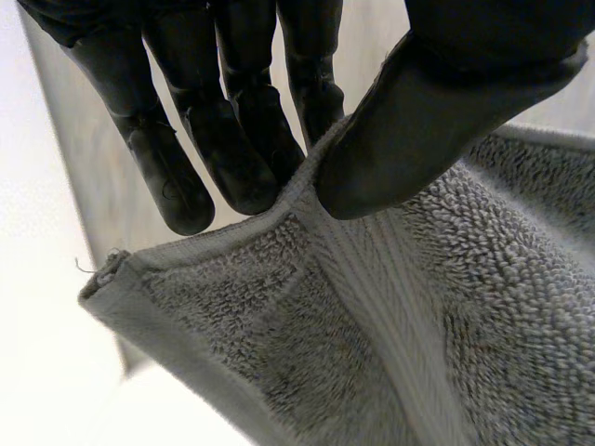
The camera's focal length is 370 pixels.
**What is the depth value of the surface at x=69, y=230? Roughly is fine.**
61 centimetres

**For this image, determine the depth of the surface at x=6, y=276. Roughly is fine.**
48 centimetres

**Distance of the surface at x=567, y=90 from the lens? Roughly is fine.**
74 centimetres

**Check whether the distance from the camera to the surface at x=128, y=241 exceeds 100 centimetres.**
No

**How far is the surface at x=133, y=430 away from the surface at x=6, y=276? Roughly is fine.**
27 centimetres

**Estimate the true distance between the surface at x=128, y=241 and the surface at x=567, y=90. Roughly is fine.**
92 centimetres

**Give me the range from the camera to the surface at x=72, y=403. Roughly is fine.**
54 centimetres

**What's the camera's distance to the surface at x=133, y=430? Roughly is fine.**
50 centimetres

